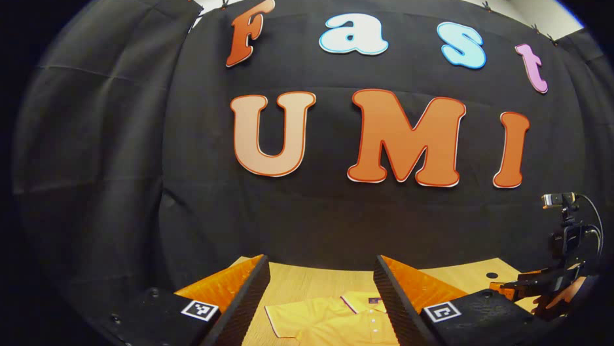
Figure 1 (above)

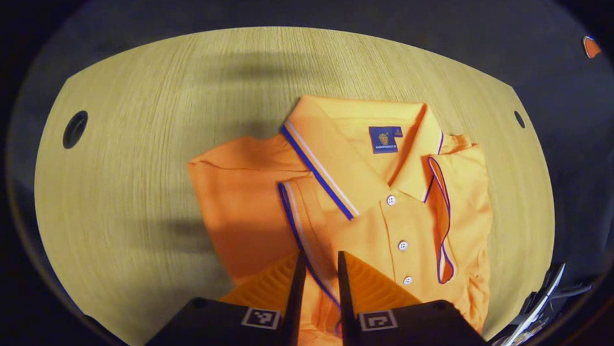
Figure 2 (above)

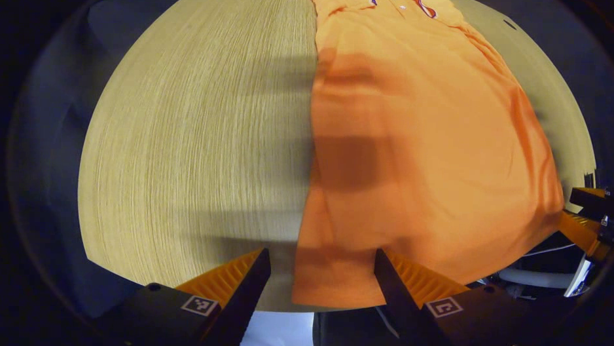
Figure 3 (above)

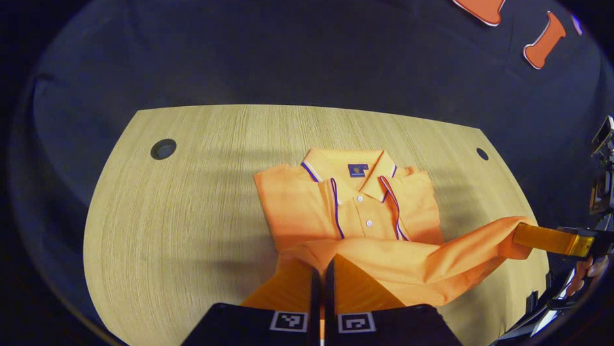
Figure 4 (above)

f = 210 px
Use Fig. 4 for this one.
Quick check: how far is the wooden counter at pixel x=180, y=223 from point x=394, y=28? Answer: 52.4 centimetres.
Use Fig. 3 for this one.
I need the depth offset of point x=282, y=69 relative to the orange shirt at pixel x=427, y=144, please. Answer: 2.5 centimetres.
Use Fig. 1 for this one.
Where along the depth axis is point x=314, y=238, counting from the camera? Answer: 66.4 centimetres.
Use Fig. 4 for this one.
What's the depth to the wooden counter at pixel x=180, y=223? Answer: 26.1 centimetres.
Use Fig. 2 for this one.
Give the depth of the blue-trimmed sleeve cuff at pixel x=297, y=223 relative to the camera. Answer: 15.7 centimetres.
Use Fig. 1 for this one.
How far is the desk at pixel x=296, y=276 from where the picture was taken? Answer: 65.7 centimetres.
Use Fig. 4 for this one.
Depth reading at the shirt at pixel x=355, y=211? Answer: 32.9 centimetres.
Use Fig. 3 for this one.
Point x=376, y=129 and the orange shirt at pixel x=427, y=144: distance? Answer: 4.6 centimetres.
